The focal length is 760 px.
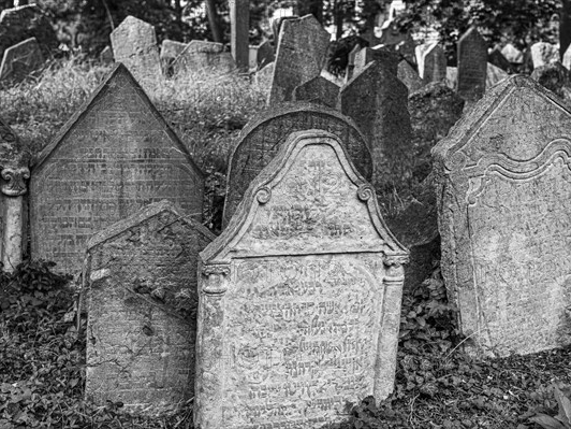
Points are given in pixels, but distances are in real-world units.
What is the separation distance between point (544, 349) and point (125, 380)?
9.51ft

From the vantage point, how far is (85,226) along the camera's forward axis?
21.0ft

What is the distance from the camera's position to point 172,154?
6546 mm

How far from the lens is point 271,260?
166 inches

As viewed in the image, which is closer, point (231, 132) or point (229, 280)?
point (229, 280)

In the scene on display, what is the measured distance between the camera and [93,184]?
640cm

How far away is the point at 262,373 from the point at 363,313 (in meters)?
0.68

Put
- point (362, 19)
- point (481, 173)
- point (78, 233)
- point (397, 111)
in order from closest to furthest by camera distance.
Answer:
point (481, 173) → point (78, 233) → point (397, 111) → point (362, 19)

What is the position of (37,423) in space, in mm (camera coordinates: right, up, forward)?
(-1380, -1157, 4268)

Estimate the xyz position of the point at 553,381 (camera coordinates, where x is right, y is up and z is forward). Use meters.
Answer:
(1.71, -1.06, 4.83)

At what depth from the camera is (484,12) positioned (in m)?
20.6

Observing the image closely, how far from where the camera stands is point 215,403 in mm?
4254

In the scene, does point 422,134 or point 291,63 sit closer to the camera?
point 422,134

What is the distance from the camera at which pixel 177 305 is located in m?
4.58

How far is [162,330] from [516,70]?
1571cm

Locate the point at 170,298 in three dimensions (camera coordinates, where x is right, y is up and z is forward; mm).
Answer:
(-692, -502, 4595)

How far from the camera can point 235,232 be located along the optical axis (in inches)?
161

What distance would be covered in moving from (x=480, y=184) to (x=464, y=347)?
1.09 meters

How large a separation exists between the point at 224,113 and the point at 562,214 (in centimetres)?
534

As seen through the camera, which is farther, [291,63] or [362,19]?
[362,19]

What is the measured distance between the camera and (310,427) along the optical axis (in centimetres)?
446

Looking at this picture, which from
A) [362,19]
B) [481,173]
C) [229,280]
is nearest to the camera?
[229,280]

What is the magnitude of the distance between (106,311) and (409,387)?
189cm
